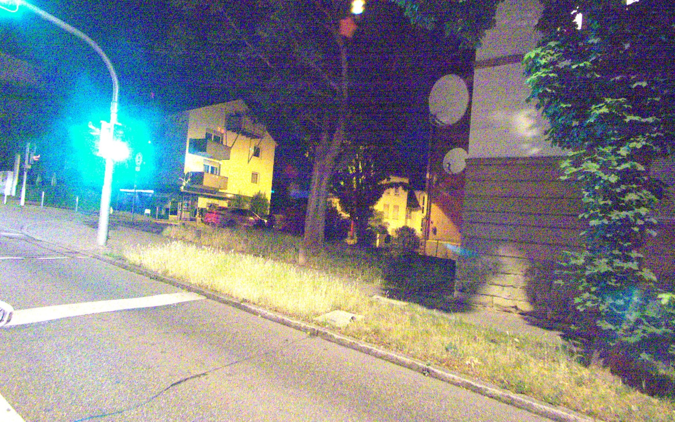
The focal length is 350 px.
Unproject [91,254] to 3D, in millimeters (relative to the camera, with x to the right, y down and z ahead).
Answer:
(-5916, 769, 8282)

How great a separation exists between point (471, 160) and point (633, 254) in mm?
3962

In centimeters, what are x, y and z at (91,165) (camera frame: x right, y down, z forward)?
(-2719, -583, 3804)

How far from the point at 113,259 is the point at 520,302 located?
8448 mm

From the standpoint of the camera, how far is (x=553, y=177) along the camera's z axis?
21.4ft

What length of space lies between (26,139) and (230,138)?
15142 mm

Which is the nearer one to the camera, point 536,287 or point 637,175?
point 637,175

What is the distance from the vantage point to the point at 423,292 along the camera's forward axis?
7861 millimetres

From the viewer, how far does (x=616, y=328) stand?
369 cm

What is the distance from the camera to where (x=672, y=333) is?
375 centimetres

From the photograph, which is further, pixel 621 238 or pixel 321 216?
pixel 321 216

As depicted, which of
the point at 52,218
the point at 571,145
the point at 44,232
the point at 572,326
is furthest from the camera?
the point at 52,218

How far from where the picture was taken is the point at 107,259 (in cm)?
751

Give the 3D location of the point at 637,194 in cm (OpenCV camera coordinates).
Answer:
(319, -27, 370)

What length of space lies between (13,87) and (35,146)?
17.0ft

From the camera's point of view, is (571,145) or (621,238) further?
(571,145)

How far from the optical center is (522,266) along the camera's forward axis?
6.68 meters

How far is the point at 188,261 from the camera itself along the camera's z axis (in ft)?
24.1

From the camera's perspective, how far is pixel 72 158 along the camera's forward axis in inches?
1585

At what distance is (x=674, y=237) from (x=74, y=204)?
3047cm

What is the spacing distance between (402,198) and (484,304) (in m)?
36.1

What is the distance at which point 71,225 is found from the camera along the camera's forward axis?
1294 centimetres

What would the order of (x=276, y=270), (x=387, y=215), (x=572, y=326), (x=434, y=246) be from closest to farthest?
(x=572, y=326) < (x=276, y=270) < (x=434, y=246) < (x=387, y=215)
